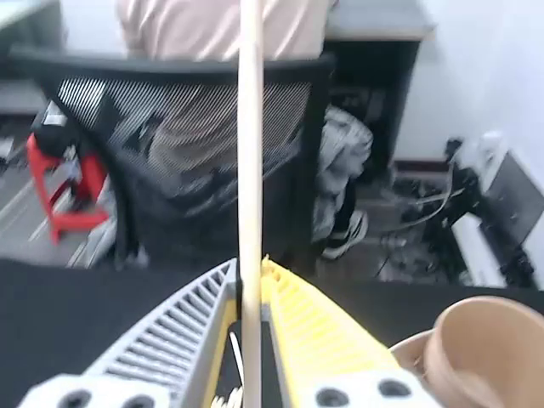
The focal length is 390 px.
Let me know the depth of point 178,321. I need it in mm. 97 mm
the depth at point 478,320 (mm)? 266 mm
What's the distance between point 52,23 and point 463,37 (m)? 1.679 m
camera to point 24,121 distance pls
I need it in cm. 222.4 cm
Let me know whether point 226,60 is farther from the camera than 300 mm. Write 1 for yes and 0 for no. 1
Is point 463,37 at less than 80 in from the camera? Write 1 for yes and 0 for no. 1
